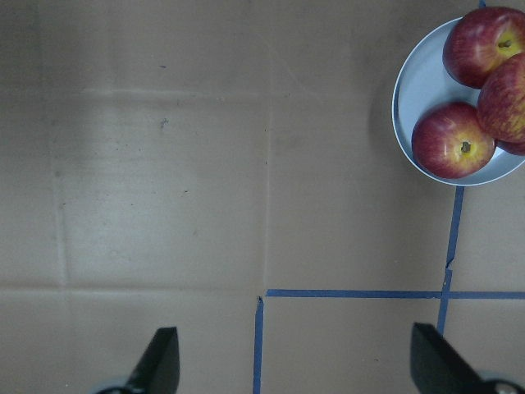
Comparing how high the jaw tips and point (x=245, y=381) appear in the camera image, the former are higher.
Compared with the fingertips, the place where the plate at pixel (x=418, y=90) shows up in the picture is higher.
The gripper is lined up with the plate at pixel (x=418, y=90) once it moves 0.161 m to the right and 0.153 m up.
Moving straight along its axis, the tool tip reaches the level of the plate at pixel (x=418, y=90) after 0.281 m.
